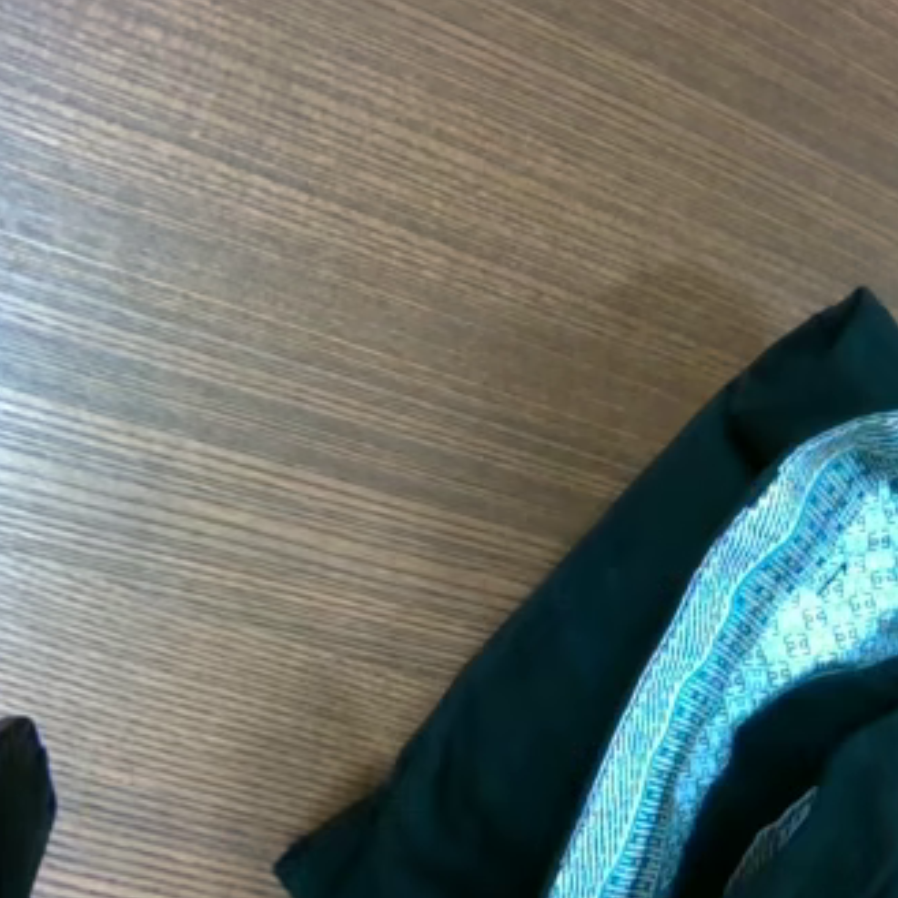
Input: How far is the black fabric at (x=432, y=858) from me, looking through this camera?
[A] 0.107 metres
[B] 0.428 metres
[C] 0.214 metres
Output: C
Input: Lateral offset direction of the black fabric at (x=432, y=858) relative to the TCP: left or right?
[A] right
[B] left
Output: B
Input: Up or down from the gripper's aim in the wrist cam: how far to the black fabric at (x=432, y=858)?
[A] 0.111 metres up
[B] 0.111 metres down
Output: B
